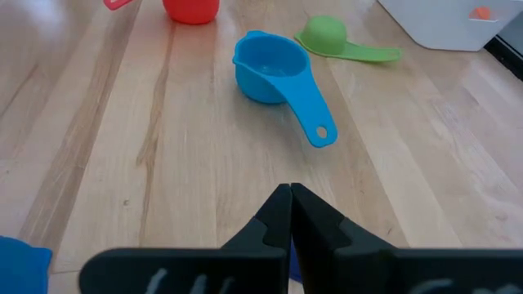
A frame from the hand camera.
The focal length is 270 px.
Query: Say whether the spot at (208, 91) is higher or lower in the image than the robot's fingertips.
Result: In the image, the spot at (208, 91) appears higher than the robot's fingertips.
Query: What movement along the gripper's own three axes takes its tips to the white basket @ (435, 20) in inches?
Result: It's 9.0 inches right, 3.7 inches up and 12.1 inches forward.
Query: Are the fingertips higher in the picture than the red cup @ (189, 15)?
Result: No.
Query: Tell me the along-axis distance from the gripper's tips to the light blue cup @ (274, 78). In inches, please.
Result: That'd be 5.2 inches.
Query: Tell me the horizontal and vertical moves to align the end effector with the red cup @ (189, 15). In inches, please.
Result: Approximately 3.8 inches left and 3.7 inches up.
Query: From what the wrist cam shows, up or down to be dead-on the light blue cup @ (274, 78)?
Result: It's up.
